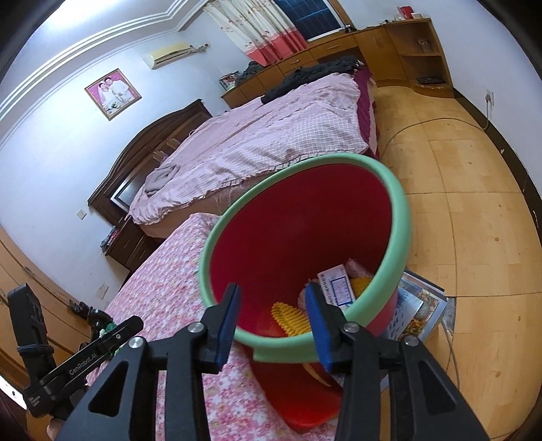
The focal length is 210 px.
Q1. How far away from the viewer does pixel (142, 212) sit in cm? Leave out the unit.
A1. 148.7

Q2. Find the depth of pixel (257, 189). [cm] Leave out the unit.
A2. 30.8

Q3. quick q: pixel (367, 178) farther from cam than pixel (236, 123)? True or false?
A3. False

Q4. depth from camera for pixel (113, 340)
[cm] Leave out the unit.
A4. 13.6

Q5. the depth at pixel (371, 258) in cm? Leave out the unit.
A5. 33.8

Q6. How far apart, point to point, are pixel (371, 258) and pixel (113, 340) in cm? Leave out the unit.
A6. 38.9

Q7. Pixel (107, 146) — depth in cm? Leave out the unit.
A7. 163.4

